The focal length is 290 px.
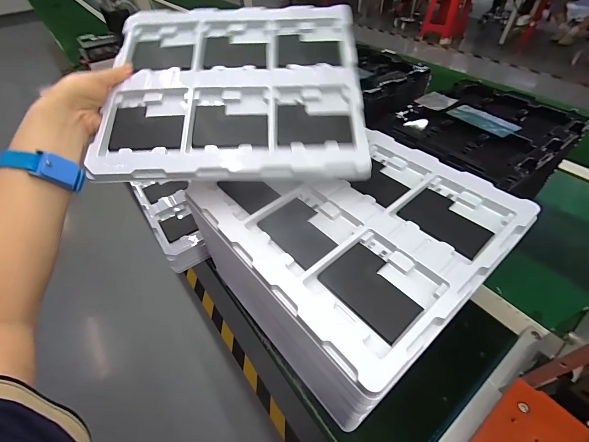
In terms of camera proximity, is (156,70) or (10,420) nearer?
(10,420)

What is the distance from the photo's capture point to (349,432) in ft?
1.167

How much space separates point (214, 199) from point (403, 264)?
0.230 metres

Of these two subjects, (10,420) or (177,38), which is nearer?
(10,420)

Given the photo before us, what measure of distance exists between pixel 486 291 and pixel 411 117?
1.018 ft

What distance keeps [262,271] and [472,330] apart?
0.346m

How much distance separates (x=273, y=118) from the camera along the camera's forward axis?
1.121 feet

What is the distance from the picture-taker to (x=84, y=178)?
0.309m

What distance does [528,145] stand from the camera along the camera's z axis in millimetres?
422

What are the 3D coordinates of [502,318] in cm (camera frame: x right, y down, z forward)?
(31.1, 14.6, 44.0)

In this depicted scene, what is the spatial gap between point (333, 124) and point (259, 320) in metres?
0.309

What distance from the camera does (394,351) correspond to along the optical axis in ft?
0.757

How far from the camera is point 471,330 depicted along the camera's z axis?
431mm

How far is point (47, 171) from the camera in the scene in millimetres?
269

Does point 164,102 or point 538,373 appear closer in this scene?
point 538,373

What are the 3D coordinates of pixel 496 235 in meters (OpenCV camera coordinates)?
(0.209, 0.015, 0.305)

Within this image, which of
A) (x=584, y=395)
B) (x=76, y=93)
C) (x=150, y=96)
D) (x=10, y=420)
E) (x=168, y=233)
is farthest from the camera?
(x=168, y=233)

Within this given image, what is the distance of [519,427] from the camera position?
267 mm

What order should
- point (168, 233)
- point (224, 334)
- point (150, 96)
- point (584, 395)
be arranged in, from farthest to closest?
point (224, 334)
point (168, 233)
point (150, 96)
point (584, 395)

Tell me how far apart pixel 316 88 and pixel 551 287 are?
0.500m

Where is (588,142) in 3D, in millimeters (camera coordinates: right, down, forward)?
(737, -196, 750)

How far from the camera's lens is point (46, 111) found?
0.287 meters

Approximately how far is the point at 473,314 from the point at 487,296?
0.049m
